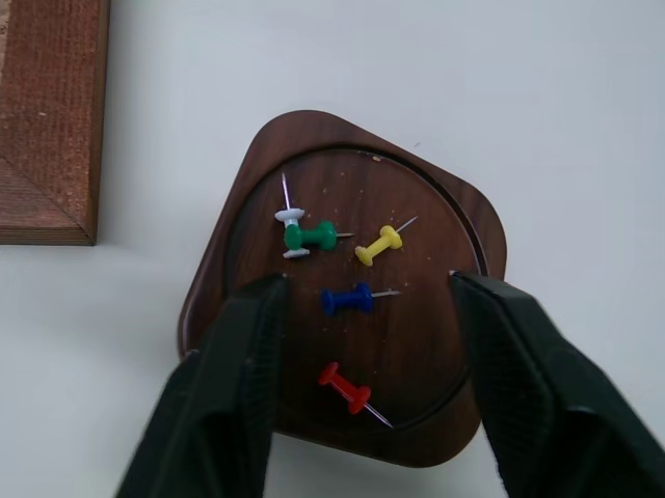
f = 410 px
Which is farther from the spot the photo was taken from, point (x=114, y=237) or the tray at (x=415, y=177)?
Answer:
the tray at (x=415, y=177)
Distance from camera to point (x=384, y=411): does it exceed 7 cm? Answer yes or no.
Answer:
yes
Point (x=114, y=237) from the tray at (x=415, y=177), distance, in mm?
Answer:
about 91 mm
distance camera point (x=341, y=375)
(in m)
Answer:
about 0.111 m
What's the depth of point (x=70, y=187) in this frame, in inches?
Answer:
about 3.7 in
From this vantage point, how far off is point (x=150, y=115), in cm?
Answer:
about 11.5 cm
